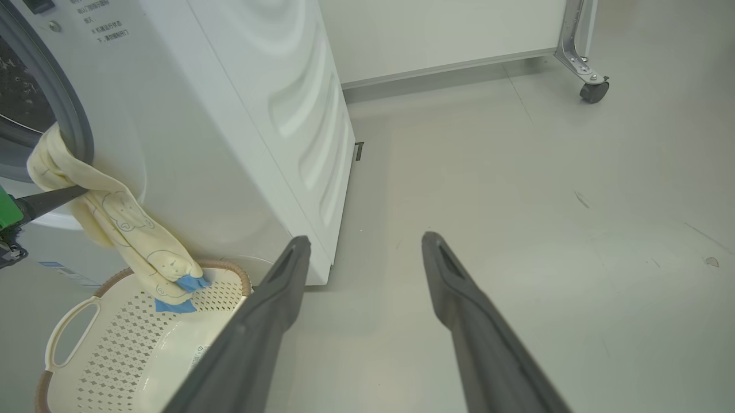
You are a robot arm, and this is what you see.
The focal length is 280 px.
Q: Say the depth of the washing machine seen at <229, 115>.
A: 24.2 in B: 36.6 in C: 10.6 in D: 16.0 in
A: C: 10.6 in
Q: How far is the washing machine seen at <229, 115> away from the castor leg seen at <568, 50>?
A: 67.8 in B: 37.7 in C: 11.7 in D: 21.0 in
A: B: 37.7 in
Q: quick check: the seal seen at <77, 123> or the castor leg seen at <568, 50> closer to cam?
A: the seal B: the castor leg
A: A: the seal
